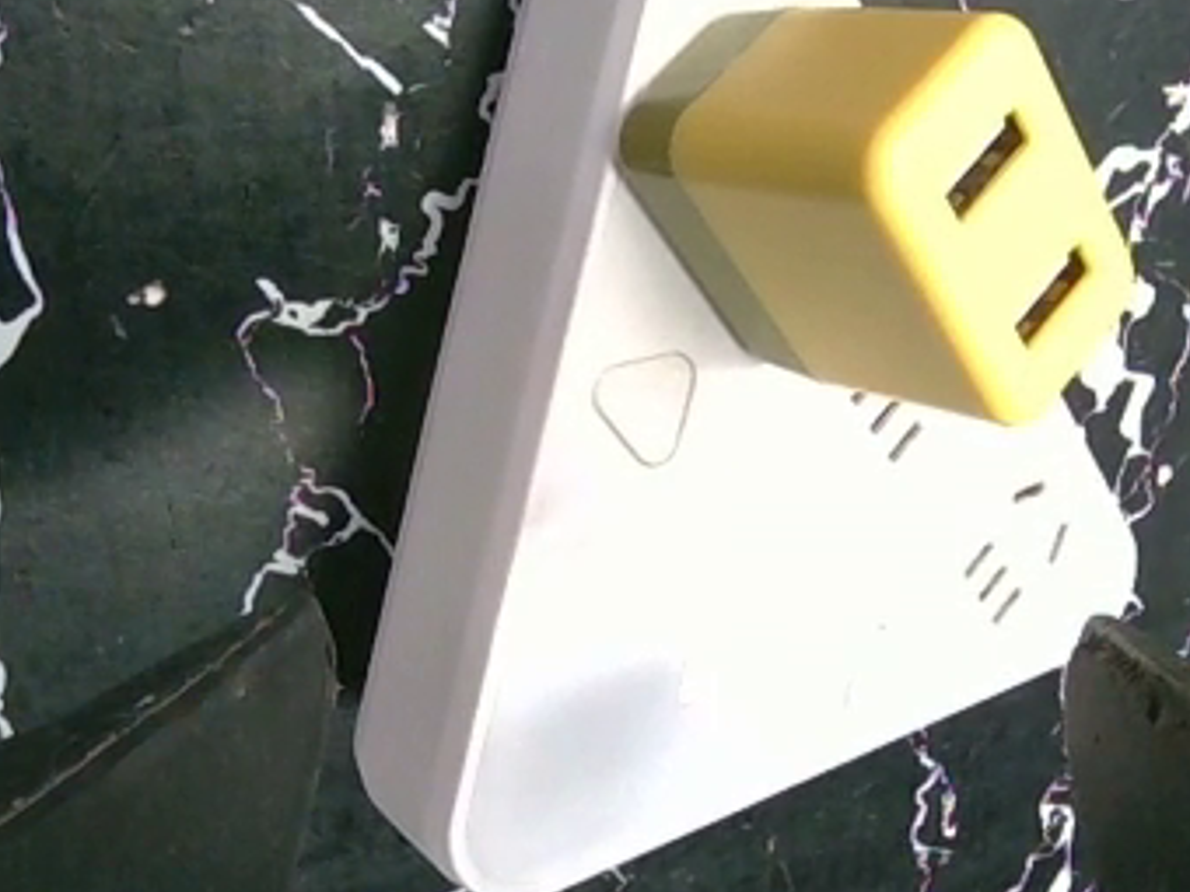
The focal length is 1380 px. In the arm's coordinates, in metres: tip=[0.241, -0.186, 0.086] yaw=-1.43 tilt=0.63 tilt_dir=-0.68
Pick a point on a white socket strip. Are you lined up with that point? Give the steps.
White socket strip: pixel (698, 571)
Going straight down, the gripper lands at: (591, 525)
Error right in the picture ≈ 0.016 m
Error up in the picture ≈ -0.011 m
Picture right, in the arm's axes = (cos(yaw), sin(yaw)) = (cos(-1.43), sin(-1.43)) = (0.140, -0.990)
Picture up, in the arm's axes = (-sin(yaw), cos(yaw)) = (0.990, 0.140)
Move = error right × picture right + error up × picture up = 0.016 × (0.140, -0.990) + (-0.011) × (0.990, 0.140) = (-0.009, -0.017) m
Target = tip + move = (0.241, -0.186) + (-0.009, -0.017) = (0.232, -0.203) m
Length of the move = √((-0.009)² + (-0.017)²) = 0.019 m
Lined up (within 0.02 m)? 0.019 < 0.02, so yes
